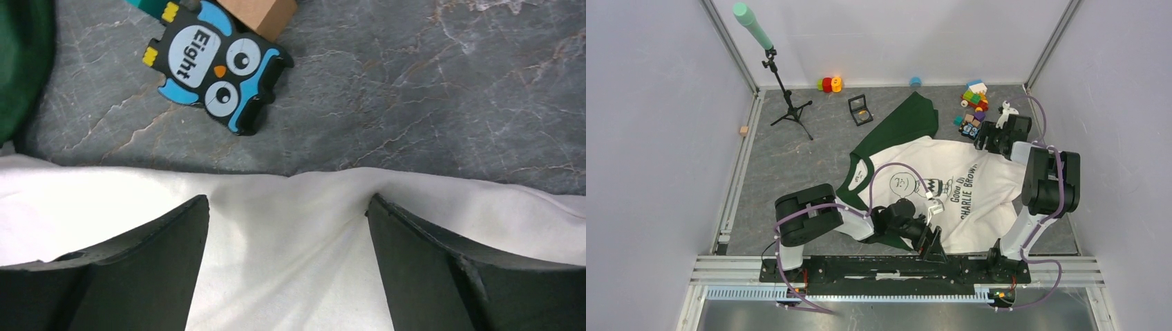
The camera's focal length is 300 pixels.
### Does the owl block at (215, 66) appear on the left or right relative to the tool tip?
left

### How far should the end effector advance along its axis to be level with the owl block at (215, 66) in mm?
50 mm

